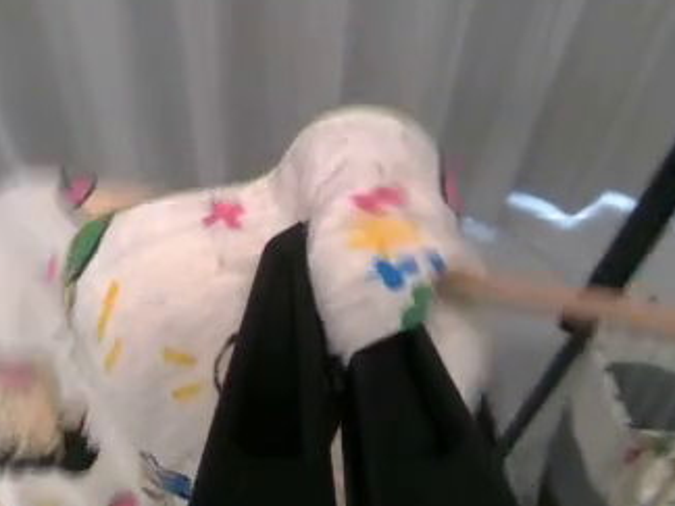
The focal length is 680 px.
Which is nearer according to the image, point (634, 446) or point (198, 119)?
point (634, 446)

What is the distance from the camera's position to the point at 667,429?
1.181 meters

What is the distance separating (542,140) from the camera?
1.516 meters

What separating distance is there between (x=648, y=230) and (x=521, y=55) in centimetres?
65.3

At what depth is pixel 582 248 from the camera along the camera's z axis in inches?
65.46

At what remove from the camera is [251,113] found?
4.544 ft

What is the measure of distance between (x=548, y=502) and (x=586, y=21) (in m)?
0.837

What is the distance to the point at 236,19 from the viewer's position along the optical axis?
121.3 centimetres

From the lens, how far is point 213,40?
1231 millimetres

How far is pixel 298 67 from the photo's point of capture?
1325mm

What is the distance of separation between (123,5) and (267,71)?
0.977ft

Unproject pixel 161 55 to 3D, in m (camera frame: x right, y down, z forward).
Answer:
(-0.334, -0.373, 1.255)

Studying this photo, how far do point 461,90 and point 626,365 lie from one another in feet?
1.952

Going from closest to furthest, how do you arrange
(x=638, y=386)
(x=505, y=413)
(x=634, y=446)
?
(x=634, y=446), (x=638, y=386), (x=505, y=413)

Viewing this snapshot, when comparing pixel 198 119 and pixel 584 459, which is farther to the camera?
pixel 198 119

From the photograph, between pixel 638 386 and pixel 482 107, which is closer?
pixel 638 386

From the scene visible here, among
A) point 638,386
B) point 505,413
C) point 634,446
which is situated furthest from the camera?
point 505,413

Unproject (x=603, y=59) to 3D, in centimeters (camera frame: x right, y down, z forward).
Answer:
(50.2, -37.0, 136.5)

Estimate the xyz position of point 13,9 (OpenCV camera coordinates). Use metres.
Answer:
(-0.571, -0.430, 1.138)

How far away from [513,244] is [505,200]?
0.117 metres

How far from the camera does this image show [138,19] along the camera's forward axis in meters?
1.189

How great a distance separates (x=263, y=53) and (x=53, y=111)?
44.4cm

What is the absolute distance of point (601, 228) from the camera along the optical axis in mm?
1703
